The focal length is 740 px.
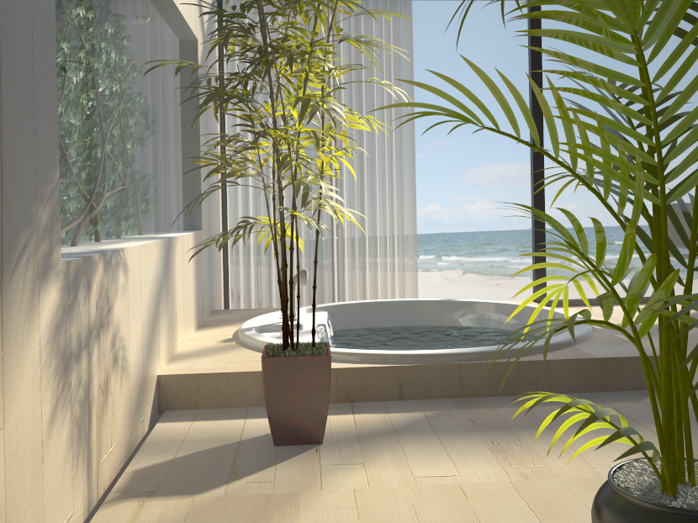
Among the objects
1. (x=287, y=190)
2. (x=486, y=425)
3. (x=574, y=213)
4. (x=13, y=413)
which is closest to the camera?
(x=13, y=413)

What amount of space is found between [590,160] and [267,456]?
1355 millimetres

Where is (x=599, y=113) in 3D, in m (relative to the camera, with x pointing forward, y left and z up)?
(14.70, -5.03, 2.98)

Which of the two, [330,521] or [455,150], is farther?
[455,150]

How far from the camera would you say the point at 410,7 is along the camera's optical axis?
15.1 feet

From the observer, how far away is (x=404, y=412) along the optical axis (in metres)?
2.53

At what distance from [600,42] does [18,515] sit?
127 centimetres

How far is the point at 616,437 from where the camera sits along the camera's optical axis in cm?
113

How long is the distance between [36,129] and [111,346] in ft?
2.42

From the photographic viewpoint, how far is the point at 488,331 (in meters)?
3.94

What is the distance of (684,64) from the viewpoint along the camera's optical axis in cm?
98

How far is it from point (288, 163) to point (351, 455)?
2.72 ft

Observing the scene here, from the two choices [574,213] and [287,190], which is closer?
[287,190]

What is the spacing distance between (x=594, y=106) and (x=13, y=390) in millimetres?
14838

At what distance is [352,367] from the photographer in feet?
8.76

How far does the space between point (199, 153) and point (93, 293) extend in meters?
2.03

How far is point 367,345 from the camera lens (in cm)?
365

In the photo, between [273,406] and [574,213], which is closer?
[273,406]

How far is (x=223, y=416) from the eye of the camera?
2.54 meters

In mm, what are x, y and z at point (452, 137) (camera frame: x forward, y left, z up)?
(15057, -2108, 2537)

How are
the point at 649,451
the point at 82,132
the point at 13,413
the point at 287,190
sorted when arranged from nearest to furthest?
1. the point at 13,413
2. the point at 82,132
3. the point at 649,451
4. the point at 287,190

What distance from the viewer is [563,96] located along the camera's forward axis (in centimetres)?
1479

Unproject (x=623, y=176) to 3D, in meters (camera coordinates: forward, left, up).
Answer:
(1.12, -0.42, 0.13)
